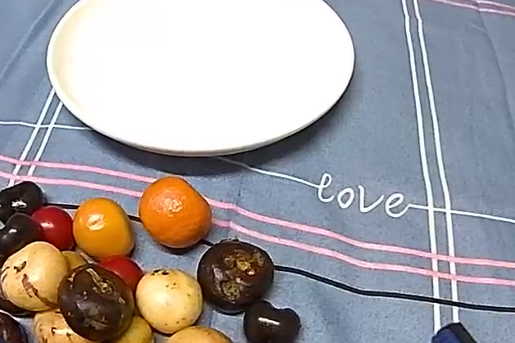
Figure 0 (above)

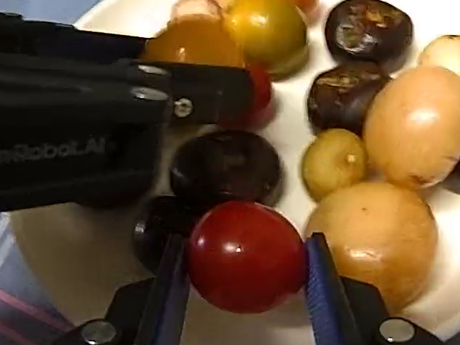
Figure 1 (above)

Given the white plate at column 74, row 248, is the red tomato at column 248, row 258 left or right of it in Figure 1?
right

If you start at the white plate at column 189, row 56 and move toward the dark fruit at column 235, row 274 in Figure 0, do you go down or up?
down

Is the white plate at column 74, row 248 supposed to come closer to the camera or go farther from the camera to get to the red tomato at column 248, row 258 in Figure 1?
closer

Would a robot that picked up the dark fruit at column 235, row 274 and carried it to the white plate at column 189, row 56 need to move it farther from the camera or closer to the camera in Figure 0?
farther

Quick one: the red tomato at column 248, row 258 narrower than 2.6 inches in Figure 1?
yes

